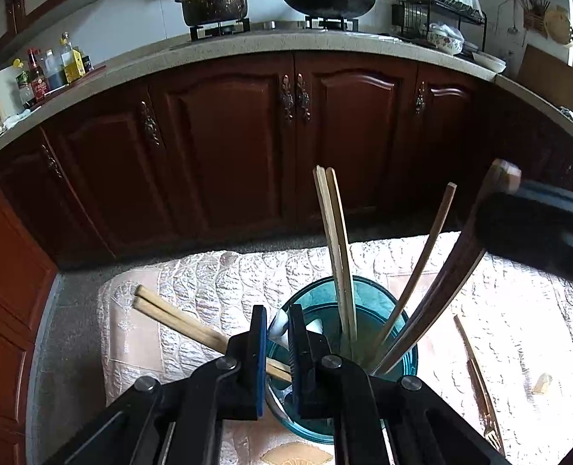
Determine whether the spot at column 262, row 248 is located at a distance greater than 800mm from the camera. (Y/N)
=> Y
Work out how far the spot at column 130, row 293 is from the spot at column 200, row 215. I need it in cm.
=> approx. 64.9cm
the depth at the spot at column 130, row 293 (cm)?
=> approx. 29.2cm
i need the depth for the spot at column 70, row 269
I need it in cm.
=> approx. 95.8cm
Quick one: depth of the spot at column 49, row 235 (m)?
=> approx. 0.781m
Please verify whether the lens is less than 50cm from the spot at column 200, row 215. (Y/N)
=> N
